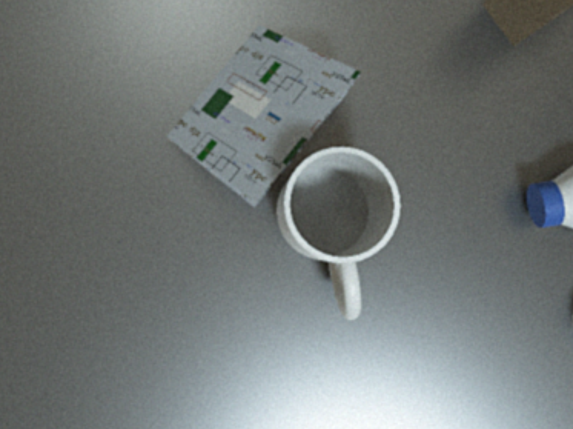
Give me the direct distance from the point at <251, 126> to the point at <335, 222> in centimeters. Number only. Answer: 9.2
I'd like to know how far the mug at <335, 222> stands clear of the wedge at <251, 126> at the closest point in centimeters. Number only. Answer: 0.6
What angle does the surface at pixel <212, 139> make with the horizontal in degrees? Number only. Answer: 41
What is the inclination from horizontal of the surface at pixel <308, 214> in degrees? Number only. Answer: 0
